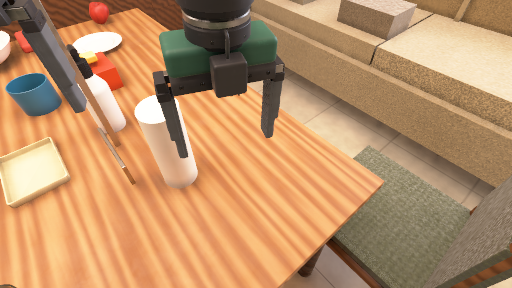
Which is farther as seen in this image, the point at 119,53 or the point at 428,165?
the point at 428,165

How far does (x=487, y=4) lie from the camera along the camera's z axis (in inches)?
58.98

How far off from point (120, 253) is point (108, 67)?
62.6 cm

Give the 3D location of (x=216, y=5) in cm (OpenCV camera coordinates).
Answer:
(-3.1, -10.9, 20.6)

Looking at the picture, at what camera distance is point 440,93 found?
128.8 cm

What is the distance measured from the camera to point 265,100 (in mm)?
341

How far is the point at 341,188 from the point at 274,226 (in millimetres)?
197

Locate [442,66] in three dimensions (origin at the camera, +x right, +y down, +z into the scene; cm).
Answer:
(90.8, -37.7, 128.1)

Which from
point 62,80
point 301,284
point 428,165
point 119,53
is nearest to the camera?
point 62,80

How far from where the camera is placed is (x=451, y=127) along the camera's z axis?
4.193 feet

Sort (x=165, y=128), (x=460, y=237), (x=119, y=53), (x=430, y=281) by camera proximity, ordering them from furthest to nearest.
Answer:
(x=119, y=53) → (x=460, y=237) → (x=430, y=281) → (x=165, y=128)

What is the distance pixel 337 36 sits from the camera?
1575 millimetres

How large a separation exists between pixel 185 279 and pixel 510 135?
1410 mm

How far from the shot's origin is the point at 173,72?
245 mm

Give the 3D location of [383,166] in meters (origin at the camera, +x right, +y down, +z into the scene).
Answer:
(0.513, 0.091, 1.059)

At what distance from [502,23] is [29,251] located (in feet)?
7.475

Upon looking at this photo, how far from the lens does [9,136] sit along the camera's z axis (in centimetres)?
77.8

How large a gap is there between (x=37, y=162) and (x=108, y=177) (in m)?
0.212

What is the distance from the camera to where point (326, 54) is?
5.379 feet

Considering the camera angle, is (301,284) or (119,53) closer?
(119,53)

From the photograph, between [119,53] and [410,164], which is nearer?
[119,53]

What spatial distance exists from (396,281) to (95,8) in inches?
64.11

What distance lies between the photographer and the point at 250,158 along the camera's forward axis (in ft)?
2.351
